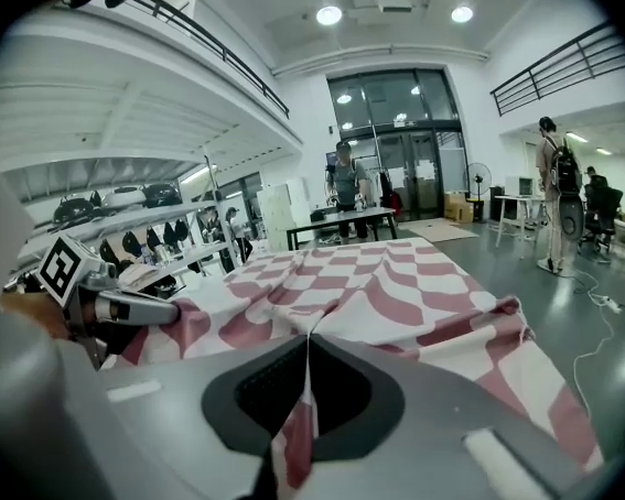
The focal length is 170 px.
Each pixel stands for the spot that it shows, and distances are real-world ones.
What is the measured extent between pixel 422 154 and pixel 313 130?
9.816 ft

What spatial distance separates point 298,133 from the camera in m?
3.605

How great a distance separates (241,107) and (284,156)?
106.51 inches

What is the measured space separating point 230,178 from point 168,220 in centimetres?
422.1

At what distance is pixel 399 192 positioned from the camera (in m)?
4.116

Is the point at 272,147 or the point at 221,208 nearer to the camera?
the point at 221,208

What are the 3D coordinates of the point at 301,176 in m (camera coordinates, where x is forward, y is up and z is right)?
(4.326, 1.995, -0.296)

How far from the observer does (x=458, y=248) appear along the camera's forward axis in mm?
2025

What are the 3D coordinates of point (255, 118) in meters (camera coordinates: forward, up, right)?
(2.020, 1.944, -0.834)

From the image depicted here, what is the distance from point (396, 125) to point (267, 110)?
3358mm

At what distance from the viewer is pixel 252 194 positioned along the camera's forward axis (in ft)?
16.871

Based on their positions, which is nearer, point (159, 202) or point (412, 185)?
point (159, 202)

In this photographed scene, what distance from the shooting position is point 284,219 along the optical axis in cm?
431.1

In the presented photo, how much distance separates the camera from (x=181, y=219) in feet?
5.169

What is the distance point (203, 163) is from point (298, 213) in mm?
3056

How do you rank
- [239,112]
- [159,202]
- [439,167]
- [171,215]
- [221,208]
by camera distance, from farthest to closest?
[439,167]
[239,112]
[221,208]
[171,215]
[159,202]

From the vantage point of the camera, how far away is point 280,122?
9.120ft

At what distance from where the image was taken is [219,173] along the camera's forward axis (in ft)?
15.600

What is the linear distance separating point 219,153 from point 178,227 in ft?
9.124

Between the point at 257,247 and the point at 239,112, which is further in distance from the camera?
the point at 257,247

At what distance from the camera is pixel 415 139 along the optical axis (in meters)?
3.604

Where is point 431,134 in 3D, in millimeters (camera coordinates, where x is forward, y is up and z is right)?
(3439, 3137, 3213)

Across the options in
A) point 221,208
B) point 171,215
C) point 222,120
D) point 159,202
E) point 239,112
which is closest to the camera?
point 159,202
